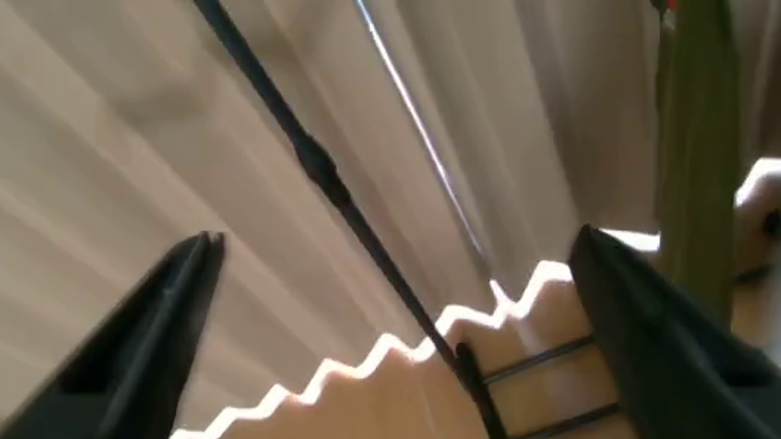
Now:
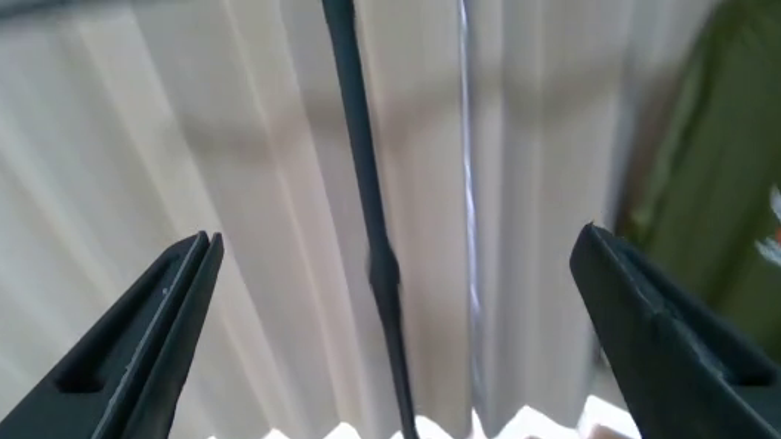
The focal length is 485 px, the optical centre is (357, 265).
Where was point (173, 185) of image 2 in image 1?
[135, 167]
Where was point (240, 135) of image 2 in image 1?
[168, 98]
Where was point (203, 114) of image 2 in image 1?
[129, 92]
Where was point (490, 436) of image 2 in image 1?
[515, 299]
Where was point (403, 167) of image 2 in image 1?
[322, 72]
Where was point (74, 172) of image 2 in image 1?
[49, 187]
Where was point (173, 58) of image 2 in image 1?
[80, 49]
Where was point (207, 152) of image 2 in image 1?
[149, 126]
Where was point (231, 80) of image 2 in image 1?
[137, 50]
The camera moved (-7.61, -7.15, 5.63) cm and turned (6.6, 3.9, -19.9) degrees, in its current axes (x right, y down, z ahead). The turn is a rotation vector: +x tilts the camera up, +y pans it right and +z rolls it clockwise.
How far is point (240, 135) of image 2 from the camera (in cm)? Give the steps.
Match in image 1: (168, 98)
Lens distortion: small
Without the rotation = (168, 98) rotated by (-6.6, -3.9, 19.9) degrees = (196, 96)
Parallax in x = 196 - 240 = -44 px
Pixels from centre = 196 - 357 = -161 px
Depth = (focal length * move right - pixels from centre * move ahead) / parallax = (485 * (-7.61) - (-161) * 5.63) / (-44) = (-3690.85 - (-906.43)) / (-44) = -2784.42 / (-44) = 63.3 cm
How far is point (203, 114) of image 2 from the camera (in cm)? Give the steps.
Match in image 1: (129, 92)
Lens distortion: small
Without the rotation = (129, 92) rotated by (-6.6, -3.9, 19.9) degrees = (162, 77)
Parallax in x = 162 - 203 = -41 px
Pixels from centre = 162 - 357 = -195 px
Depth = (focal length * move right - pixels from centre * move ahead) / parallax = (485 * (-7.61) - (-195) * 5.63) / (-41) = (-3690.85 - (-1097.85)) / (-41) = -2593 / (-41) = 63.2 cm
